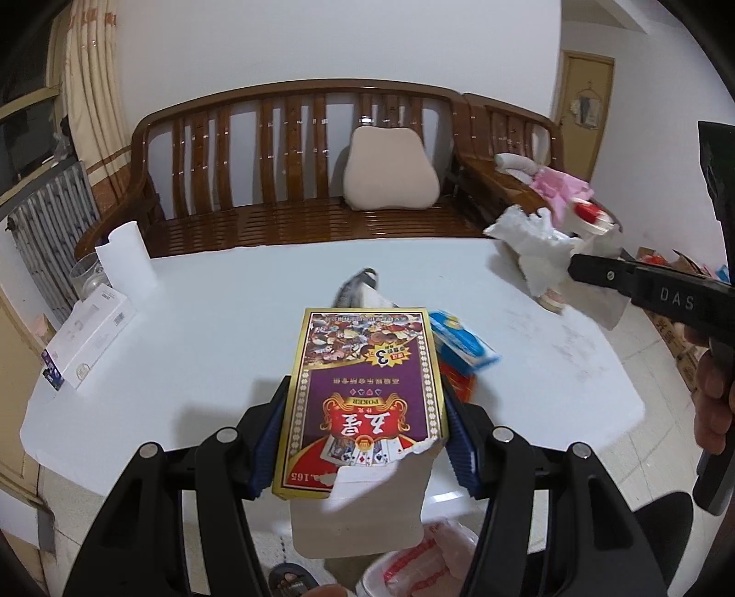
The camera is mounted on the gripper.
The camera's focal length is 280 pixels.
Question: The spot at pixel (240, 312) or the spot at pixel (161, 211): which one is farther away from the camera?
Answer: In this photo, of the spot at pixel (240, 312) and the spot at pixel (161, 211), the more distant one is the spot at pixel (161, 211).

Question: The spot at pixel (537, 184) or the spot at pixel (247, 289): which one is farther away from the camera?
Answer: In this photo, of the spot at pixel (537, 184) and the spot at pixel (247, 289), the more distant one is the spot at pixel (537, 184).

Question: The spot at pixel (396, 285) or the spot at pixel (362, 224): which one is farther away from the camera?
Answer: In this photo, of the spot at pixel (396, 285) and the spot at pixel (362, 224), the more distant one is the spot at pixel (362, 224).

